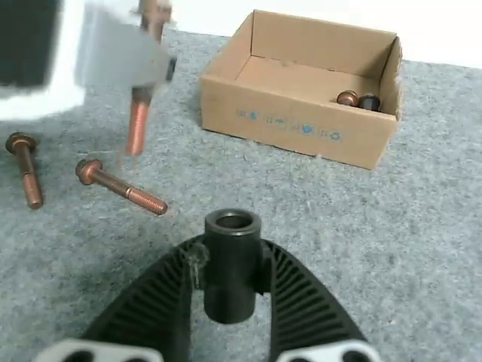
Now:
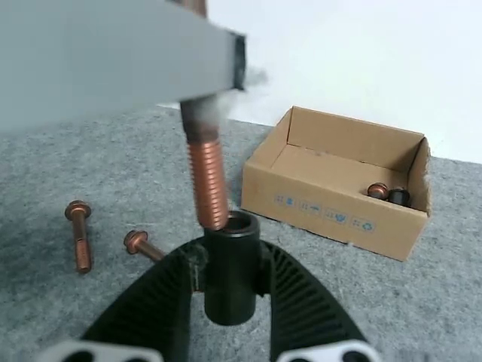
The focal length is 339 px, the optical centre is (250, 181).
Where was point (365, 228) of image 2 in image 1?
[333, 138]
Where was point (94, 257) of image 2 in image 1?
[45, 191]
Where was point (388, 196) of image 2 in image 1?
[358, 104]
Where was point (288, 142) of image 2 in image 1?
[252, 54]
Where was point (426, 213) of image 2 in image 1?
[395, 117]
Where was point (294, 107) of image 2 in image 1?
[255, 11]
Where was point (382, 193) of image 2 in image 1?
[352, 101]
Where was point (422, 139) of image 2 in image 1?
[395, 39]
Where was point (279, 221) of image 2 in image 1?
[244, 138]
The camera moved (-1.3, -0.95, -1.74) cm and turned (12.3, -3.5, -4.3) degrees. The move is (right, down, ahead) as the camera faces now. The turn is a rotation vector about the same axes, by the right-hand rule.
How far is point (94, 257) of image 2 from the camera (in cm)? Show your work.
Same point in image 1: (45, 191)
Lens distortion: small
Without the rotation = (45, 191) rotated by (-12.3, 3.5, 4.3) degrees = (65, 249)
Disparity in x = 65 - 94 = -29 px
Pixels from centre = 65 - 250 = -185 px
Depth = (focal length * move right - pixels from centre * move ahead) / disparity = (339 * (-1.3) - (-185) * (-1.74)) / (-29) = (-440.7 - 321.9) / (-29) = -762.6 / (-29) = 26.3 cm
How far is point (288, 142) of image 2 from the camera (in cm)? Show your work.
Same point in image 1: (252, 54)
Lens distortion: small
Without the rotation = (252, 54) rotated by (-12.3, 3.5, 4.3) degrees = (279, 133)
Disparity in x = 279 - 288 = -9 px, too small to triangulate
Depth: about 43.1 cm
